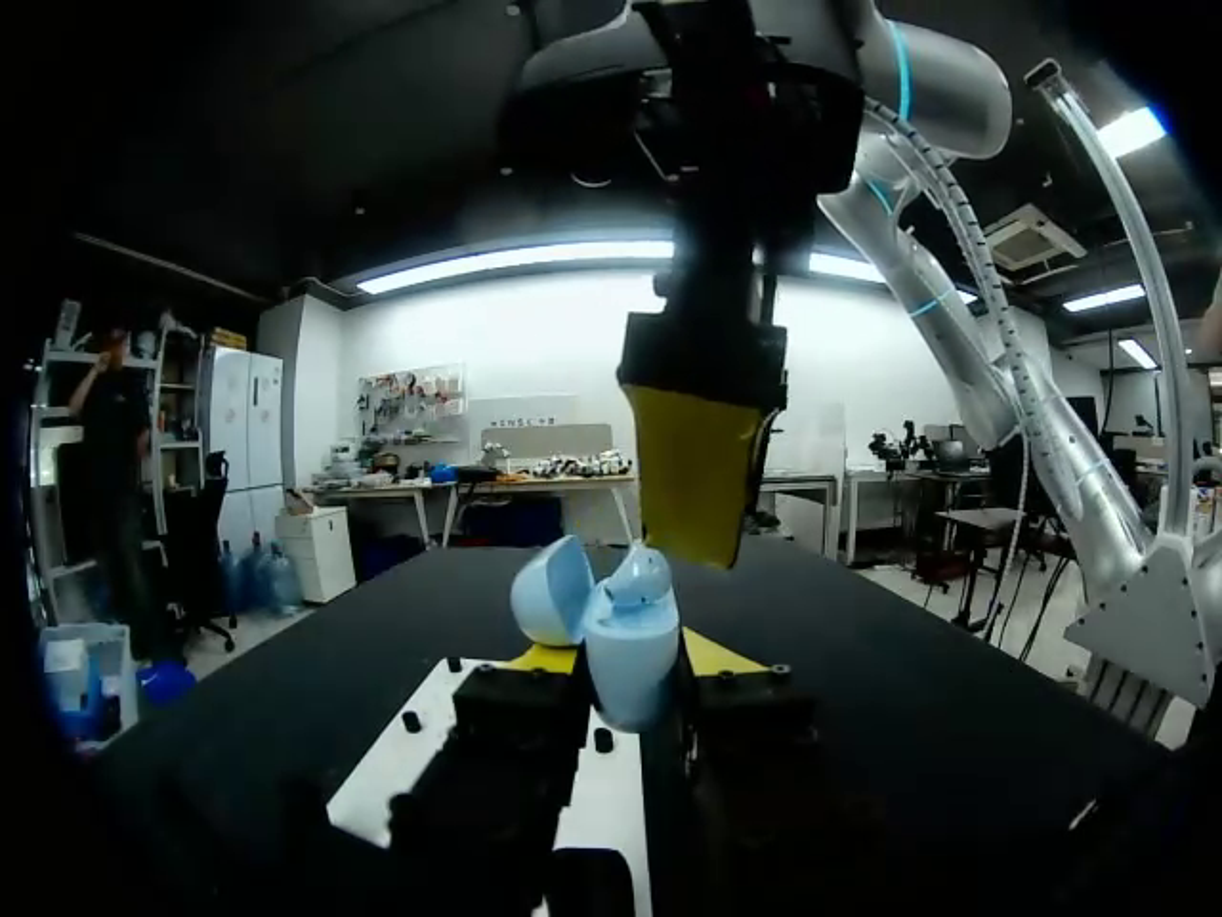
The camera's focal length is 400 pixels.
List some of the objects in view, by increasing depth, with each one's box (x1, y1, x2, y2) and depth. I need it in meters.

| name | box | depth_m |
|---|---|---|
| white drawer cabinet | [275, 506, 355, 604] | 1.981 |
| tool pegboard | [355, 363, 468, 445] | 3.054 |
| white board | [468, 394, 579, 436] | 3.119 |

